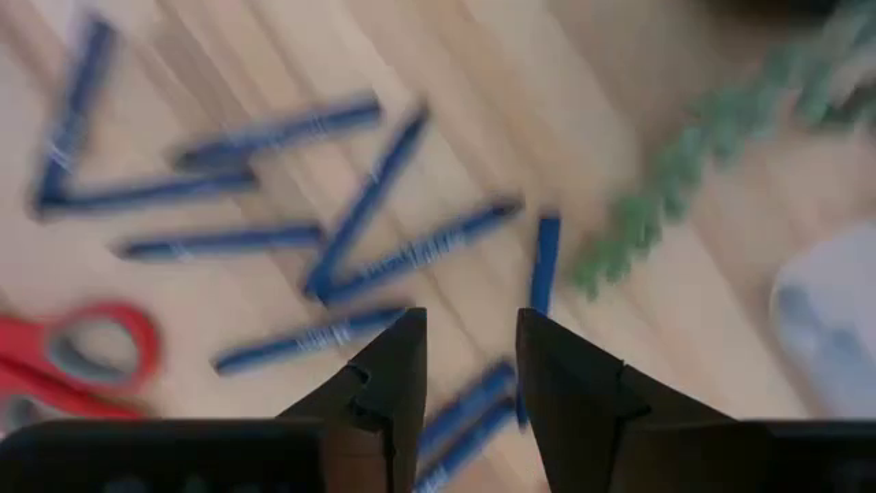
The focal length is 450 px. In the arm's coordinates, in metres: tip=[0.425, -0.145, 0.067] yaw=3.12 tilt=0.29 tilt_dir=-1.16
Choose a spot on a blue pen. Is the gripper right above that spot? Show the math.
Blue pen: pixel (397, 158)
Spot straight below the gripper: (482, 280)
Gap right in the image ≈ -0.032 m
Gap up in the image ≈ 0.046 m
Image right, in the arm's axes = (cos(yaw), sin(yaw)) = (cos(3.12), sin(3.12)) = (-1.000, 0.022)
Image up, in the arm's axes = (-sin(yaw), cos(yaw)) = (-0.022, -1.000)
Move = gap right × image right + gap up × image up = -0.032 × (-1.000, 0.022) + 0.046 × (-0.022, -1.000) = (0.031, -0.047) m
New position = tip + move = (0.425, -0.145) + (0.031, -0.047) = (0.456, -0.192) m
Distance to move = √(0.031² + (-0.047)²) = 0.056 m
Lined up (within 0.02 m)? 0.056 ≥ 0.02, so no
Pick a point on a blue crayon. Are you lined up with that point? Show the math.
Blue crayon: pixel (463, 230)
Spot straight below the gripper: (482, 280)
Gap right in the image ≈ -0.007 m
Gap up in the image ≈ 0.020 m
Image right, in the arm's axes = (cos(yaw), sin(yaw)) = (cos(3.12), sin(3.12)) = (-1.000, 0.022)
Image up, in the arm's axes = (-sin(yaw), cos(yaw)) = (-0.022, -1.000)
Move = gap right × image right + gap up × image up = -0.007 × (-1.000, 0.022) + 0.020 × (-0.022, -1.000) = (0.007, -0.020) m
New position = tip + move = (0.425, -0.145) + (0.007, -0.020) = (0.432, -0.165) m
Distance to move = √(0.007² + (-0.020)²) = 0.021 m
Lined up (within 0.02 m)? 0.021 ≥ 0.02, so no
